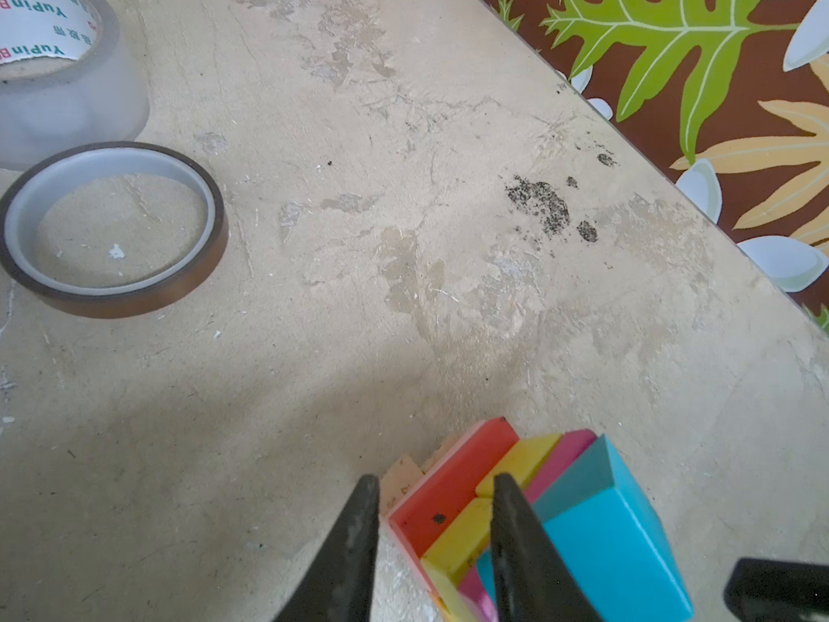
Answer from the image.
<question>After flipping this image so left swaps with right, is the brown tape roll @ (74,167) on the right or left?</question>
<answer>Right.</answer>
<question>In a horizontally mirrored copy of this shot, the brown tape roll @ (74,167) sits on which side of the red block @ (425,513), left or right?</question>
<answer>Right.</answer>
